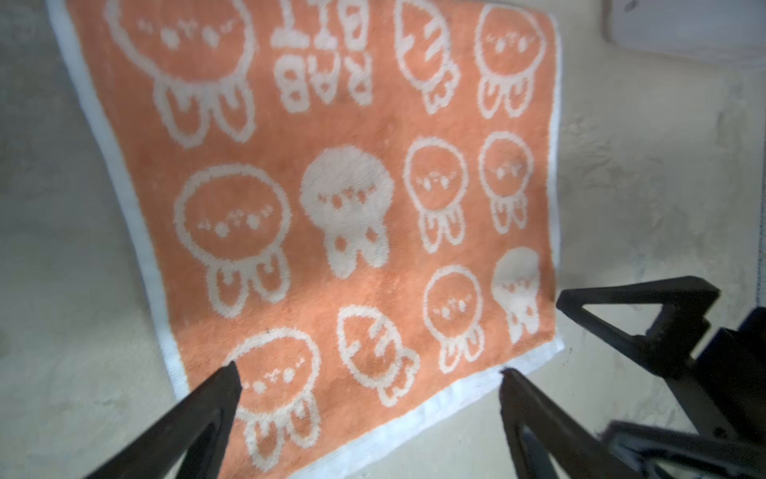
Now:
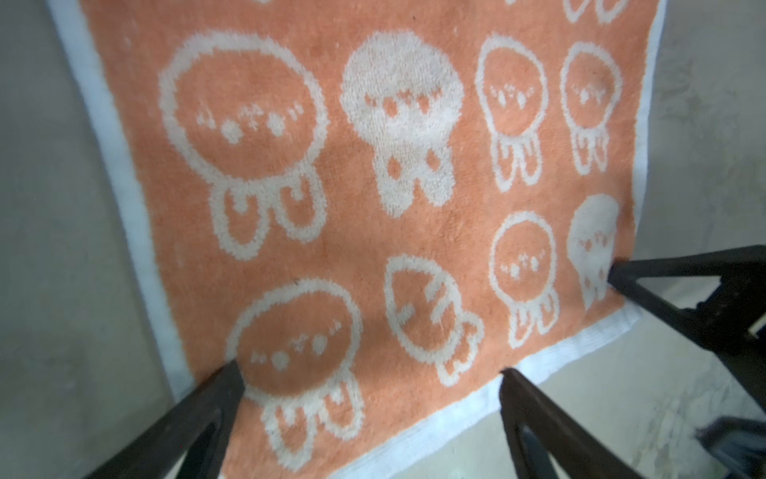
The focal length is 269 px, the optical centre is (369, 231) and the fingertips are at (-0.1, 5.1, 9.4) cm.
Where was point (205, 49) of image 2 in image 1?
[204, 179]
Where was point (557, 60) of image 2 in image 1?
[475, 148]
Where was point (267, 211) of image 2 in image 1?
[247, 282]
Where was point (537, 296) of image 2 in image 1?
[465, 332]
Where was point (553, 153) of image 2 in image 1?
[475, 219]
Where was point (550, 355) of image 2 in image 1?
[479, 378]
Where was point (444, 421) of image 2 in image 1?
[386, 433]
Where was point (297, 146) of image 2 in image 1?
[268, 234]
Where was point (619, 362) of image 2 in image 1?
[545, 386]
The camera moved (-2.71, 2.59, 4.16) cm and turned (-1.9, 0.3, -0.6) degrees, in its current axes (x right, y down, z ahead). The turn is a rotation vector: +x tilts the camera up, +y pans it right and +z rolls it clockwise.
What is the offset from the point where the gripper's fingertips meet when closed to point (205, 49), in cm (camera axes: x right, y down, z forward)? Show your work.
Same point in image 1: (204, 179)
Lens distortion: small
Corrected for the turn = (204, 179) rotated by (1.9, -0.3, 0.6) degrees = (201, 168)
Parallax in y = 168 - 49 = 119 px
Pixels from centre = 168 - 231 = -63 px
Depth = (focal length * move down - pixels from centre * move ahead) / parallax = (269 * 2.59 - (-63) * 4.16) / 119 = (696.71 - (-262.08)) / 119 = 958.79 / 119 = 8.1 cm
Right of the camera ~ -4.9 cm
Down from the camera ~ -5.1 cm
Offset = (right, down, depth) - fingertips = (-4.9, -5.1, 8.1) - (-0.1, 5.1, 9.4) = (-4.8, -10.2, -1.3) cm
Between the fingers? no
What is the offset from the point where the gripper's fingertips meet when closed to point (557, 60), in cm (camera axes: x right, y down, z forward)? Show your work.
Same point in image 1: (475, 148)
Lens distortion: small
Corrected for the turn = (475, 148) rotated by (1.9, -0.3, 0.6) degrees = (475, 139)
Parallax in x = 475 - 557 = -82 px
Pixels from centre = 475 - 369 = 106 px
Depth = (focal length * move right - pixels from centre * move ahead) / parallax = (269 * (-2.71) - 106 * 4.16) / (-82) = (-728.99 - 440.96) / (-82) = -1169.95 / (-82) = 14.3 cm
Right of the camera ~ 10.1 cm
Down from the camera ~ -8.6 cm
Offset = (right, down, depth) - fingertips = (10.1, -8.6, 14.3) - (-0.1, 5.1, 9.4) = (10.2, -13.7, 4.9) cm
Between the fingers? no
